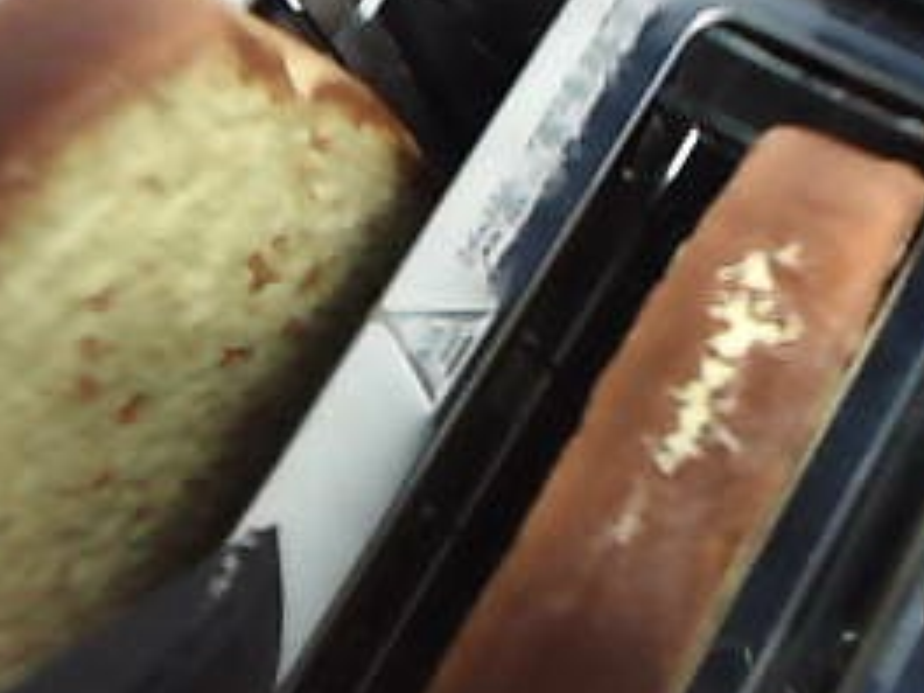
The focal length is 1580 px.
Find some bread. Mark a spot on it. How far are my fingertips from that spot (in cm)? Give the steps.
Where the fingertips would meet: at (623, 639), depth ≈ 12.3 cm
Bread: at (565, 673), depth ≈ 14.8 cm
Ahead = object depth - fingertip depth = 14.8 - 12.3 = 2.5 cm
Right of the fingertips ≈ -0.5 cm
Down from the fingertips ≈ 0.9 cm
Total distance = sqrt(ahead^2 + right^2 + down^2) = sqrt(2.5^2 + (-0.5)^2 + 0.9^2) = 2.7 cm
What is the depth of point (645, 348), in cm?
16.4
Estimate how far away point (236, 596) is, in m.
0.115
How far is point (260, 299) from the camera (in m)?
0.200
